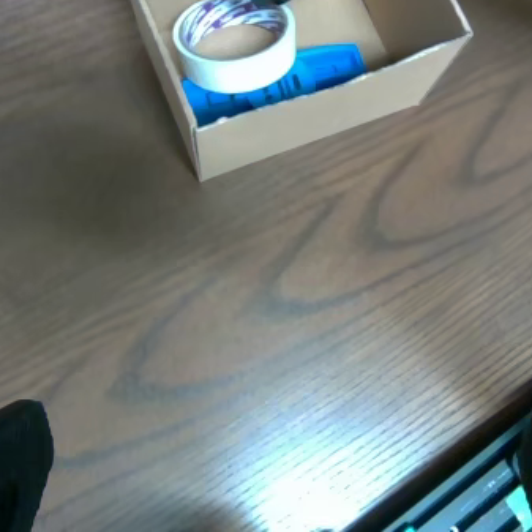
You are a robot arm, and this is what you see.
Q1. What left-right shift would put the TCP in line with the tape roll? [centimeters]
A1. Left by 3.0 centimetres.

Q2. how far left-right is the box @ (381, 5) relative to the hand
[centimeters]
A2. Right by 7.9 centimetres.

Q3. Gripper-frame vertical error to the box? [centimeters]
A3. Up by 6.8 centimetres.

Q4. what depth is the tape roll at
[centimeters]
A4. 36.2 centimetres.

